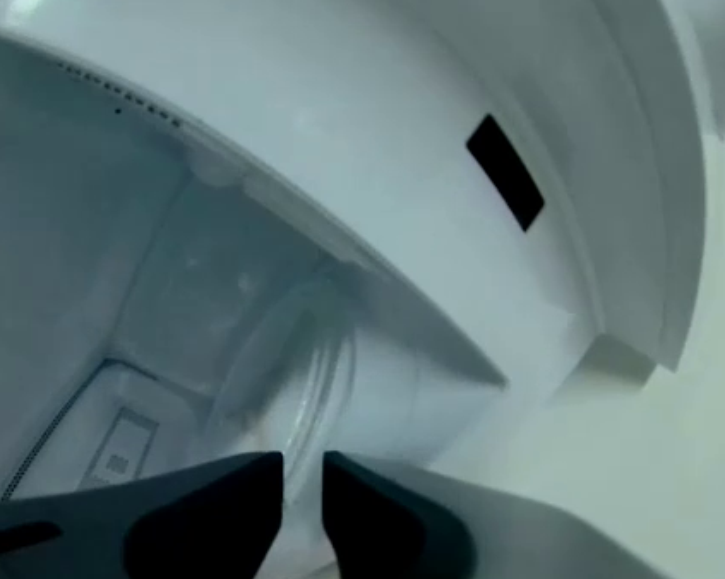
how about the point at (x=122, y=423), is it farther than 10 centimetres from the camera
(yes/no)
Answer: Yes
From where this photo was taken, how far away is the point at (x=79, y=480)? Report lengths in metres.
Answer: 0.106 metres
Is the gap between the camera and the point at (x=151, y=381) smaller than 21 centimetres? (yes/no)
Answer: No
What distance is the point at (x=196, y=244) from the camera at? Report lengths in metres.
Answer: 0.257 metres
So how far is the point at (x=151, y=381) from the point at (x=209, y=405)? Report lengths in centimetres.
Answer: 9.2 centimetres
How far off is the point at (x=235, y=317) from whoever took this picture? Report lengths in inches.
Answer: 12.0 inches
